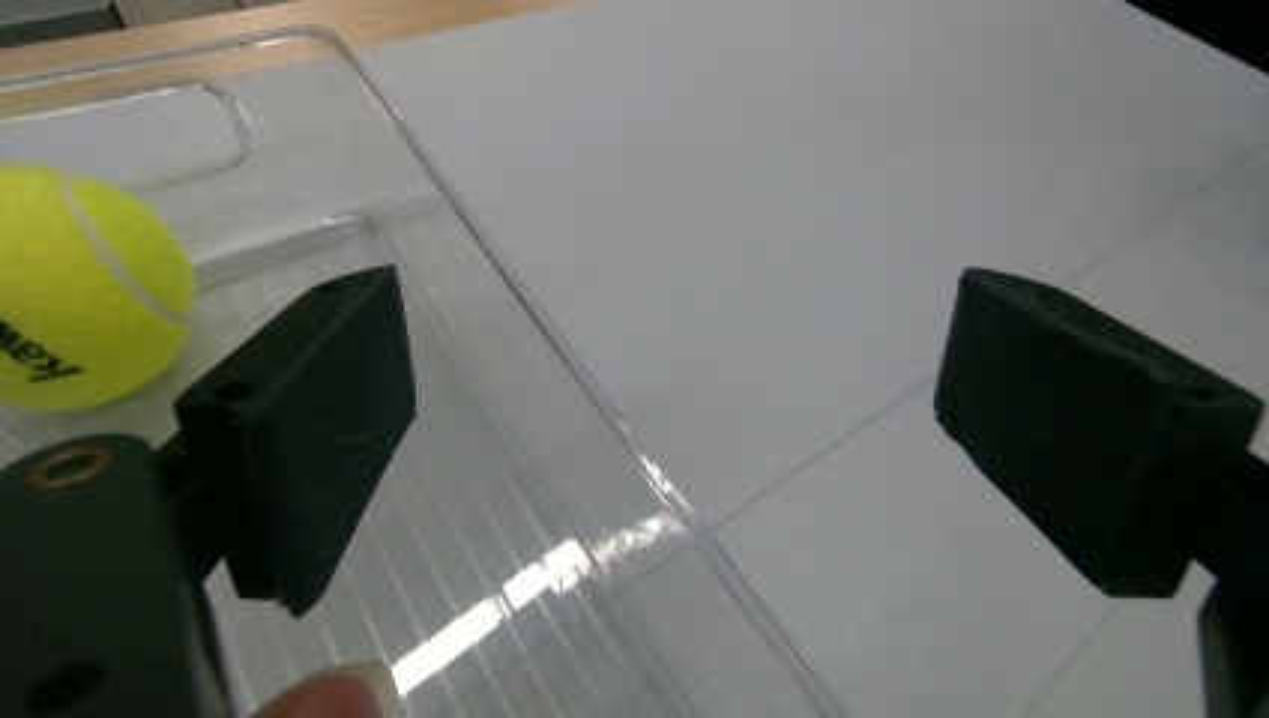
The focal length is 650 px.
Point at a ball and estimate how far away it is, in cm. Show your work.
Location: (82, 294)
Opposite edges: (98, 180), (98, 405)
Span in pixels = 405 − 180 = 225 px
Physical span ≈ 6.1 cm
Distance = focal length × physical span ÷ span in pixels = 650 × 6.1 ÷ 225 = 17.6 cm
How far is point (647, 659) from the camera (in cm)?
17.3
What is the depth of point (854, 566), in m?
0.20
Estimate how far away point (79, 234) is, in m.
0.16
